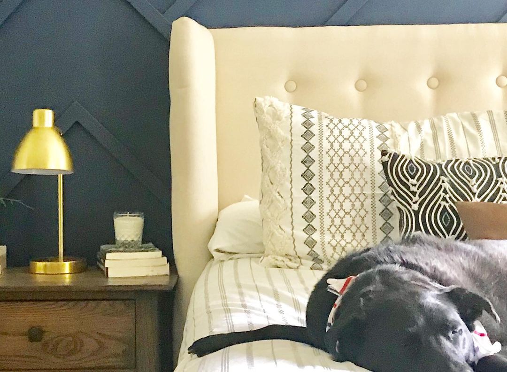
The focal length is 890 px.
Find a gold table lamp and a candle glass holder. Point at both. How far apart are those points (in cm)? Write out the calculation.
Gold table lamp: pixel (48, 162), depth ≈ 246.7 cm
Candle glass holder: pixel (128, 229), depth ≈ 255.5 cm
Difference in the image plane ≈ 28.4 cm
Depth difference = 255.5 − 246.7 = 8.8 cm
Straight-line distance = √(difference in the image plane² + depth difference²) = √(28.4² + 8.8²) = 29.7 cm
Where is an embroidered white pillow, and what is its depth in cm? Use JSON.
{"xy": [321, 185], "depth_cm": 228.2}
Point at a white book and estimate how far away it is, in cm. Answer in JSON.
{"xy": [134, 271], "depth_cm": 243.3}
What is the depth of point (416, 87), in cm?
265.4
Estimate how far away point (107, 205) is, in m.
2.798
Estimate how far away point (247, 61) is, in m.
2.675
